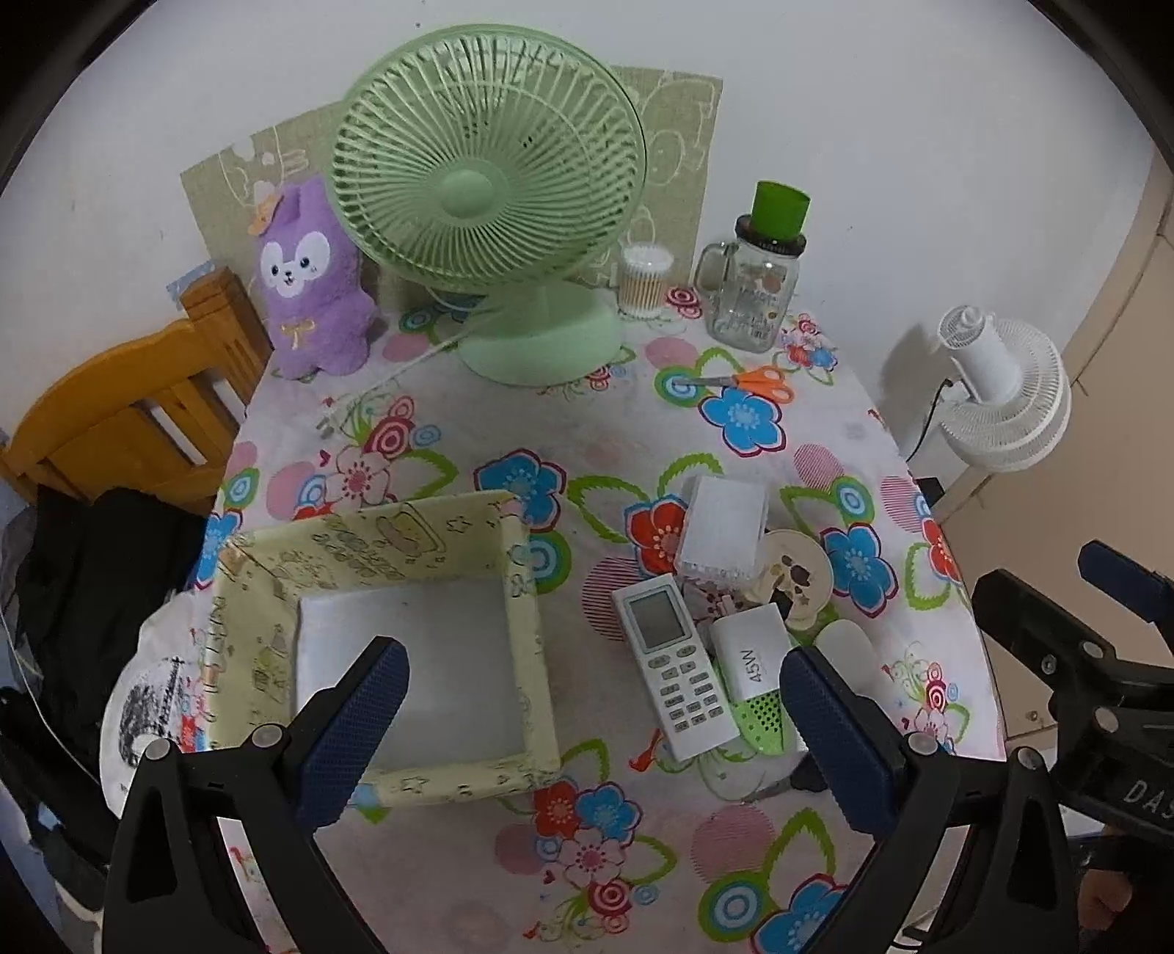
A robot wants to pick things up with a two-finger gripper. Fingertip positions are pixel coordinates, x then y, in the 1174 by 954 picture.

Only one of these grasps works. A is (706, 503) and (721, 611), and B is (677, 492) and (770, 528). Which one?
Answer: B

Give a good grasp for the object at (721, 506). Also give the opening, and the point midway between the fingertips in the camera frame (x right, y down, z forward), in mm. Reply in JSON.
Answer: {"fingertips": [[667, 524], [765, 553]], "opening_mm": 79, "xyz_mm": [95, 20, 330]}

